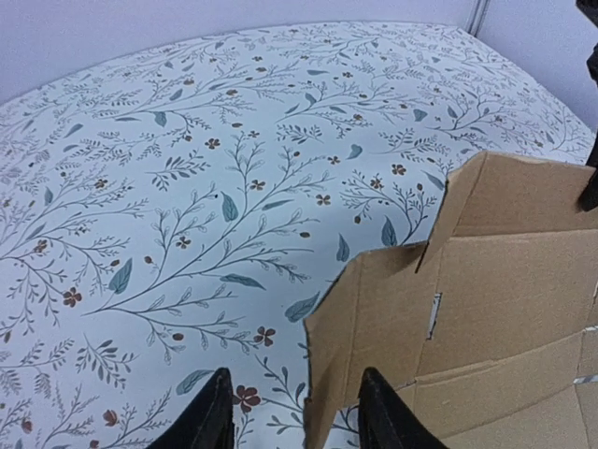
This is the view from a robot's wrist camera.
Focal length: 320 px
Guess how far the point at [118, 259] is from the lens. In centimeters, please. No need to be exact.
24 centimeters
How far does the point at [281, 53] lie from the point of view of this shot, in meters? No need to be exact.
0.47 meters
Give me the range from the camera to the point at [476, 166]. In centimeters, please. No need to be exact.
12 centimeters
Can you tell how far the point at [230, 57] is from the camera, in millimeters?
453 millimeters
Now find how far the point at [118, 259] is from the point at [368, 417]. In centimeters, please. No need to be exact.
23 centimeters
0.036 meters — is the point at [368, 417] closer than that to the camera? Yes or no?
No
